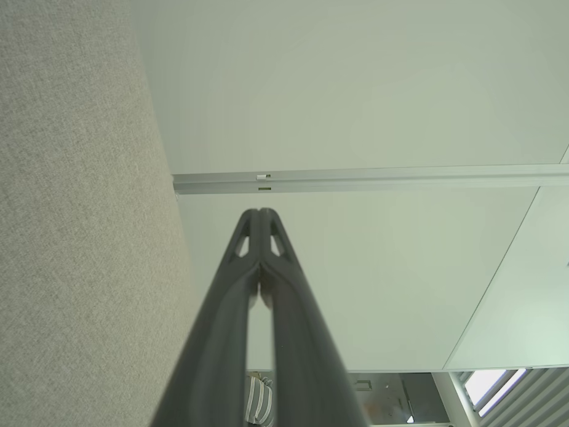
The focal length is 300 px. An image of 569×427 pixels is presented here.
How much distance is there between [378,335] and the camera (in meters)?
1.020

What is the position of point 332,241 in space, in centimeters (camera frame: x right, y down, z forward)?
(12.4, 7.2, 79.3)

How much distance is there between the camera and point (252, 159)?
661mm

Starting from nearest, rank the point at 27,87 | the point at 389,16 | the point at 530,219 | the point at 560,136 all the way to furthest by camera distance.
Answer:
1. the point at 27,87
2. the point at 389,16
3. the point at 560,136
4. the point at 530,219

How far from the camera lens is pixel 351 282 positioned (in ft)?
2.849

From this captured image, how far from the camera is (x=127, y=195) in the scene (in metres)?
0.262

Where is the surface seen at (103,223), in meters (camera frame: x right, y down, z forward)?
(-0.143, 0.008, 0.223)

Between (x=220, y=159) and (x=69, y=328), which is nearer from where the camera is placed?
(x=69, y=328)

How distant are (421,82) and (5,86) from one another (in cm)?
60.2

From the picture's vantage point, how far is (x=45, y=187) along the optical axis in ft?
0.534

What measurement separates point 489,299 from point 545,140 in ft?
1.704

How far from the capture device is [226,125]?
24.30 inches

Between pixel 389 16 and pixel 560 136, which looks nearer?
pixel 389 16

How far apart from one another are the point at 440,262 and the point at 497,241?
0.460 ft

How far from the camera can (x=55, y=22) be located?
170mm

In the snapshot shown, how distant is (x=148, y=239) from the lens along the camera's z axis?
30.6 cm

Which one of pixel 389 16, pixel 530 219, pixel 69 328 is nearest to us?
pixel 69 328

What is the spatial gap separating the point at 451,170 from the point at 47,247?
717mm

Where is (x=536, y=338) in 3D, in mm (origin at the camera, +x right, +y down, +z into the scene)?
(826, 411, 1048)

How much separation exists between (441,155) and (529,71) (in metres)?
0.199

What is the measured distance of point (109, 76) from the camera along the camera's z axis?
236 mm

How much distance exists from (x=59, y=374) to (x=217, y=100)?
53.3 centimetres

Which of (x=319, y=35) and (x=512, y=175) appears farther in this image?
(x=512, y=175)
